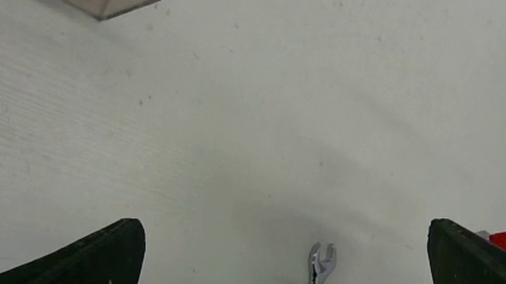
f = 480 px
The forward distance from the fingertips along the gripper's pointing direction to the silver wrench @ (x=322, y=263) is 11.4 cm.
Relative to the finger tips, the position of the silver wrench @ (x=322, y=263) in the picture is lower.
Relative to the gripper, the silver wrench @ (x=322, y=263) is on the right.
